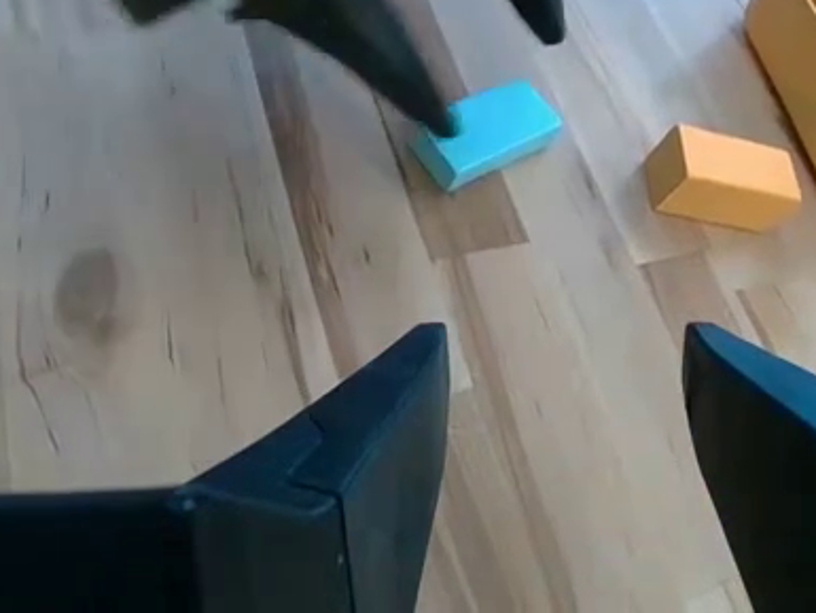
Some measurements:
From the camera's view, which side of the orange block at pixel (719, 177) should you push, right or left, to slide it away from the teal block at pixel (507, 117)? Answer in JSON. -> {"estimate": "left"}
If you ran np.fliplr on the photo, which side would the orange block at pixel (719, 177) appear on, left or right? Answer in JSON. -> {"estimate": "left"}
